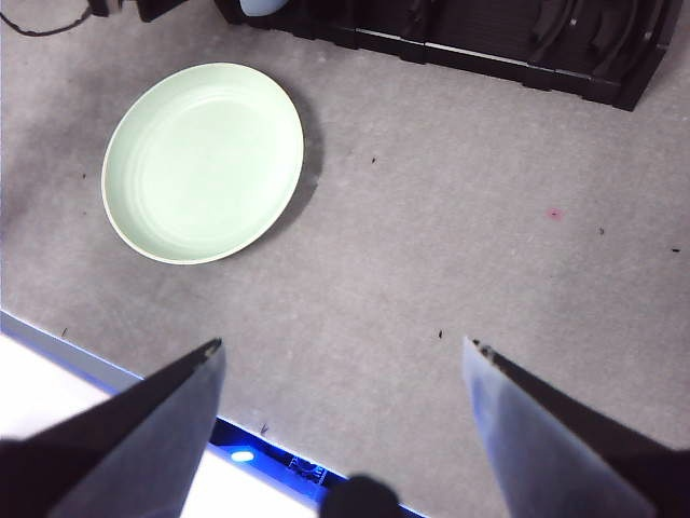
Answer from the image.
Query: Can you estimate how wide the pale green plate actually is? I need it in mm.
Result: 200
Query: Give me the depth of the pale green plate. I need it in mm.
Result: 472
